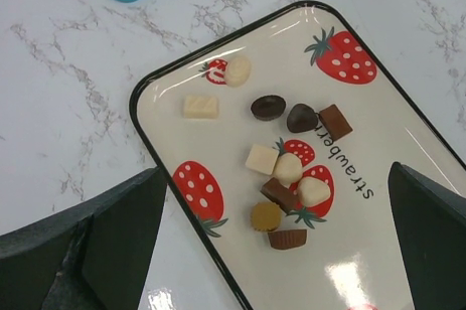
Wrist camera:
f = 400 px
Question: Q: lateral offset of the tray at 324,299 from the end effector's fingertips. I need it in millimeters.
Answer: Right 43 millimeters

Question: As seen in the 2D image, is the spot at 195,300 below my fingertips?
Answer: Yes

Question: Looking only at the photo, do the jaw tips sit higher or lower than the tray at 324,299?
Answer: Higher

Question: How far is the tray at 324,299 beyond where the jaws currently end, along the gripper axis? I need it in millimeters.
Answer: 28 millimeters

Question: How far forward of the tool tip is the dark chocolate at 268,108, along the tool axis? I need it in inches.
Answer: 7.6 inches

